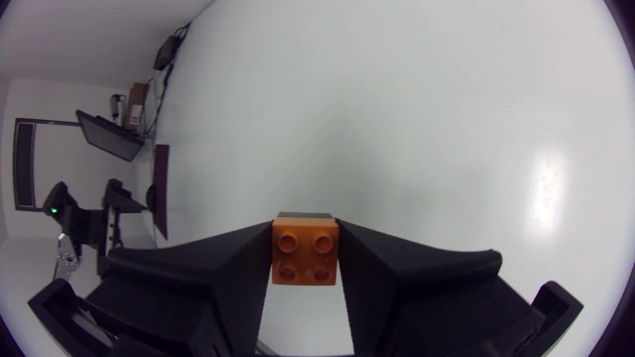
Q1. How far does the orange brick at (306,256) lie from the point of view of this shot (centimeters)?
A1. 9.9

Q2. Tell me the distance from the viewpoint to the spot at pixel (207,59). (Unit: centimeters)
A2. 52.8

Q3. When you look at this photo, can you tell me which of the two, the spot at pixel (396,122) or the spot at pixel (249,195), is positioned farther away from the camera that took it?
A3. spot at pixel (249,195)

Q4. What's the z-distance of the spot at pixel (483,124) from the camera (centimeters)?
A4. 16.0

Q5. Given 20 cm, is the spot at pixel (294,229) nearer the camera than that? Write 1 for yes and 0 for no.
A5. 1

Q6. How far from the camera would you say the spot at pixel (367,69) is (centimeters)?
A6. 23.8

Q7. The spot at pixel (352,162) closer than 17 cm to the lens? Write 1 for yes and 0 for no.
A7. 0

